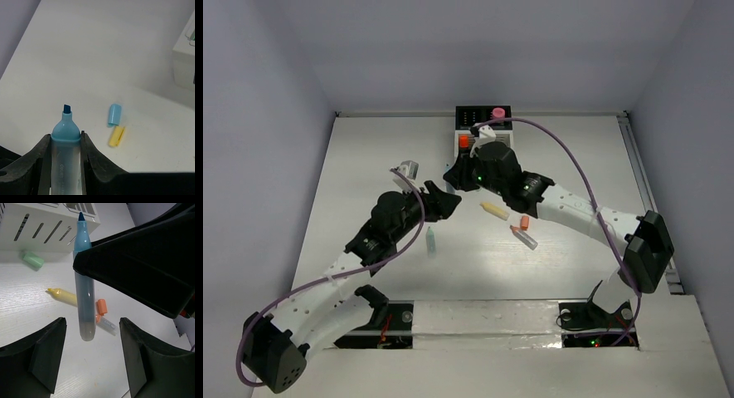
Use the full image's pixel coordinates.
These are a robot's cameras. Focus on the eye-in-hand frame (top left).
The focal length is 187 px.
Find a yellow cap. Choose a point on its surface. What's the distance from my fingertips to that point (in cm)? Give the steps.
Where the fingertips would meet: at (66, 138), depth ≈ 14.9 cm
Yellow cap: at (116, 136), depth ≈ 34.9 cm
Ahead = object depth - fingertip depth = 34.9 - 14.9 = 20.0 cm
Right of the fingertips ≈ 8.6 cm
Down from the fingertips ≈ 2.2 cm
Distance = √(ahead² + right² + down²) = √(20.0² + 8.6² + 2.2²) = 21.9 cm
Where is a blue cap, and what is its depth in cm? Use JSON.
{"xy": [113, 114], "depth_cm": 35.9}
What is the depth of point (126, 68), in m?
0.39
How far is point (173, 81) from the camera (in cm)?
33.5
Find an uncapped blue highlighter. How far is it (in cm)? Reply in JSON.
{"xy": [63, 174], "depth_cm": 15.1}
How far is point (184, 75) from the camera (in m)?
0.27
